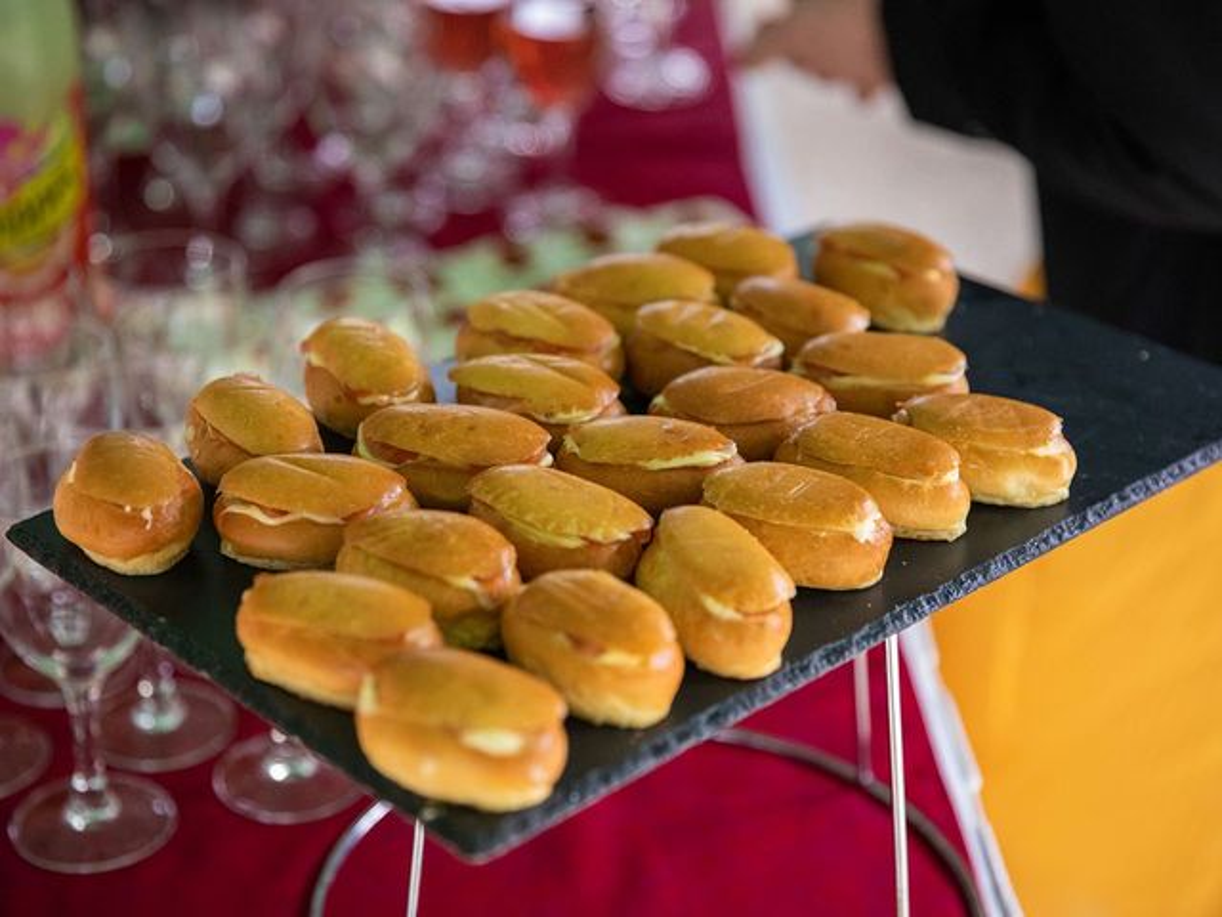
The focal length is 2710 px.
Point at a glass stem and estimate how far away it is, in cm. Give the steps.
Position in the image: (86, 759)
Edges: (81, 681), (88, 828)
Size in pixels = sqrt((88 - 81)**2 + (828 - 681)**2) = 147 px
True size ~ 5.1 cm
Depth = focal length * true size / size in pixels = 2710 * 5.1 / 147 = 94.0 cm
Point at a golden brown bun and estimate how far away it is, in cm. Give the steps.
Position in the image: (463, 728)
Edges: (359, 702), (566, 759)
Size in pixels = sqrt((566 - 359)**2 + (759 - 702)**2) = 215 px
True size ~ 5.5 cm
Depth = focal length * true size / size in pixels = 2710 * 5.5 / 215 = 69.3 cm
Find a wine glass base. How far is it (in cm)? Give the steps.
Position in the image: (98, 837)
Edges: (10, 839), (176, 818)
Size in pixels = sqrt((176 - 10)**2 + (839 - 818)**2) = 167 px
True size ~ 5.7 cm
Depth = focal length * true size / size in pixels = 2710 * 5.7 / 167 = 92.5 cm
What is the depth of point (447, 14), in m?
1.370
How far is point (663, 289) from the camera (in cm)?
89.1
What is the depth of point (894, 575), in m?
0.786
